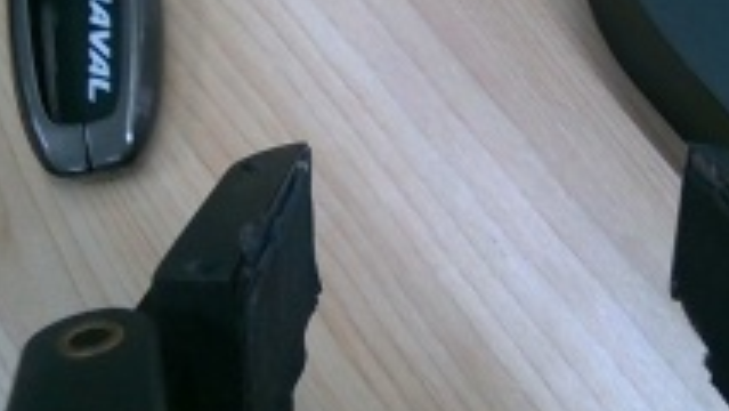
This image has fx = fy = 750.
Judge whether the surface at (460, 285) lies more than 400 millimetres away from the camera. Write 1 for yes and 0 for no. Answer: 0
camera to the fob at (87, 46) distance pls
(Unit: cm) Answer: 21.1 centimetres
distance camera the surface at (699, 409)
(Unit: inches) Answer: 7.3 inches
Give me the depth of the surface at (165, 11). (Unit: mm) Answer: 224 millimetres
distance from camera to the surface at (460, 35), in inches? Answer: 8.5 inches
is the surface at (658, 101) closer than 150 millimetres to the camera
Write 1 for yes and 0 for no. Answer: 0
